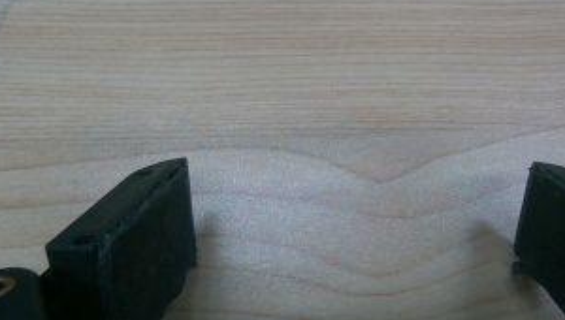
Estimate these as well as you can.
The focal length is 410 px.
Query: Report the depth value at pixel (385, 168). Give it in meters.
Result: 0.122m from the camera.
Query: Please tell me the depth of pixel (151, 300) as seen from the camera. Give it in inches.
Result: It's roughly 3.0in from the lens.
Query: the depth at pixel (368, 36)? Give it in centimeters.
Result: 14.5cm, roughly.
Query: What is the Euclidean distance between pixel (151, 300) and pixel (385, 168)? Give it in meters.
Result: I'd say 0.076m.
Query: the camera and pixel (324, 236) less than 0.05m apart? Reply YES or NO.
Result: NO.
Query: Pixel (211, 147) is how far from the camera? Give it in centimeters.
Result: 12.9cm.
